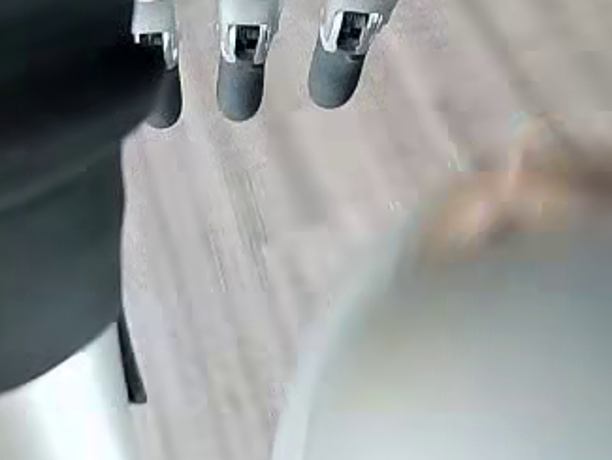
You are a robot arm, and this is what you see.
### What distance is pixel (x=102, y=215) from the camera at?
It's about 66 millimeters away.

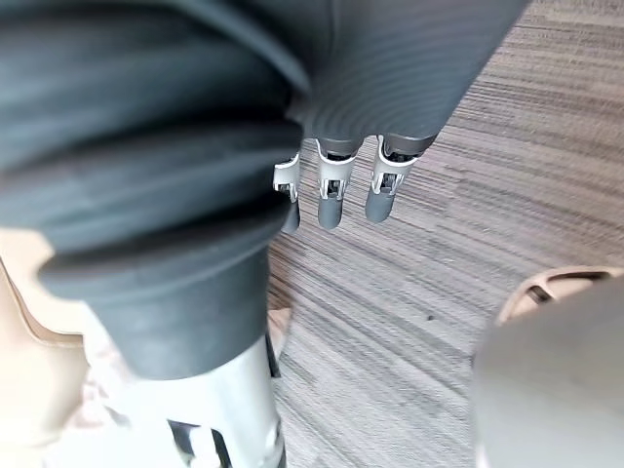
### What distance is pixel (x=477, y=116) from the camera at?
It's about 541 millimeters away.

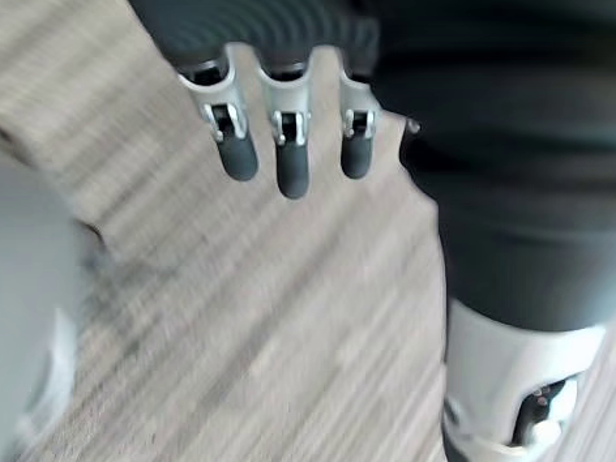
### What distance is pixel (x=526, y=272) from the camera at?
It's about 62 millimeters away.

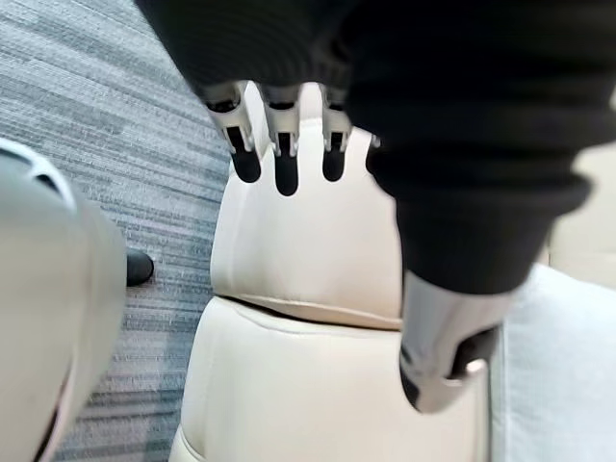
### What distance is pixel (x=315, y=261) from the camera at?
It's about 269 millimeters away.

